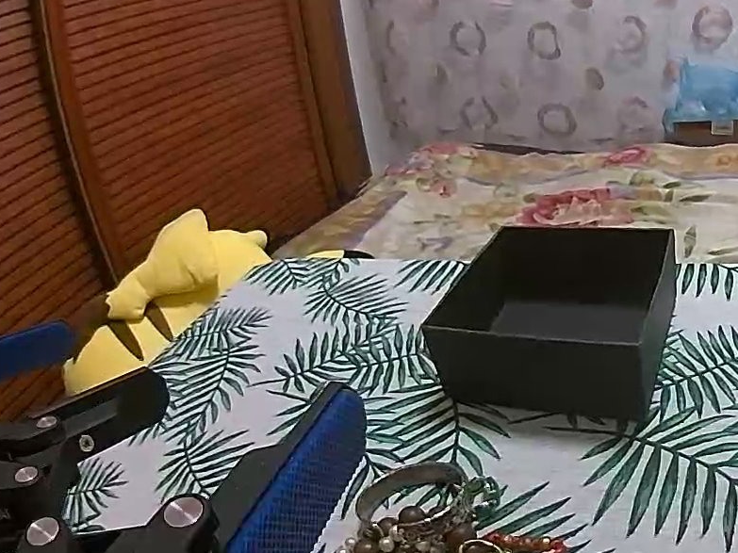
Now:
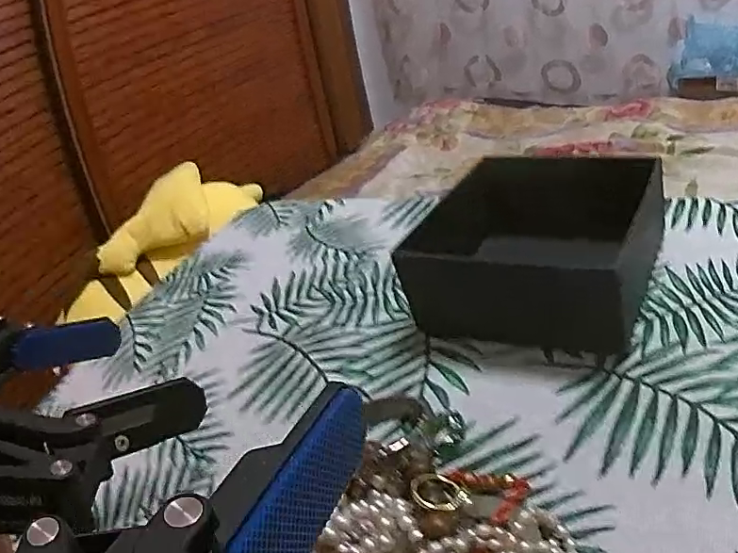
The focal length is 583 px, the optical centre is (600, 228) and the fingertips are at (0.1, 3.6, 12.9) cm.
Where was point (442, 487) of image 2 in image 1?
[485, 549]
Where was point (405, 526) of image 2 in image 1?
out of view
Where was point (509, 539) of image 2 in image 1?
out of view
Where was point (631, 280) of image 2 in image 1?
[650, 353]
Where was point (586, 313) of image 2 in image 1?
[608, 382]
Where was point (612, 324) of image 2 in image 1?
[632, 394]
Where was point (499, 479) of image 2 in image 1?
[535, 540]
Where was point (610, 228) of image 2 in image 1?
[627, 300]
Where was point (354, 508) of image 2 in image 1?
out of view
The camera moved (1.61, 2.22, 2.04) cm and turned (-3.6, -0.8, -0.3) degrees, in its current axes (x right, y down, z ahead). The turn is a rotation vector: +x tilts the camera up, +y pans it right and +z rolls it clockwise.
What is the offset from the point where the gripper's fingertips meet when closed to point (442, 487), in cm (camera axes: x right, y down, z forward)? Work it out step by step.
Match in image 1: (485, 549)
Lens distortion: significant, but it mostly cancels in the depth
With the camera's turn undone = (485, 549) rotated by (3.6, 0.8, 0.3) degrees = (495, 501)
Parallax in x = 495 − 442 = 53 px
Pixels from centre = 495 − 600 = -105 px
Depth = (focal length × move right − pixels from centre × move ahead) ÷ parallax = (583 × 1.61 − (-105) × 2.04) ÷ 53 = (938.63 − (-214.2)) ÷ 53 = 1152.83 ÷ 53 = 21.8 cm
Right of the camera ≈ -6.5 cm
Down from the camera ≈ 10.7 cm
Offset = (right, down, depth) − fingertips = (-6.5, 10.7, 21.8) − (0.1, 3.6, 12.9) = (-6.6, 7.1, 8.9) cm
Between the fingers? no
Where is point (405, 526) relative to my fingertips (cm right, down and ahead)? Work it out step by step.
Match in image 1: out of view, so can't triangulate
Depth by eye ≈ 19.5 cm
Right of the camera ≈ -7.5 cm
Down from the camera ≈ 11.5 cm
Offset = (right, down, depth) − fingertips = (-7.5, 11.5, 19.5) − (0.1, 3.6, 12.9) = (-7.6, 7.9, 6.6) cm
Between the fingers? no
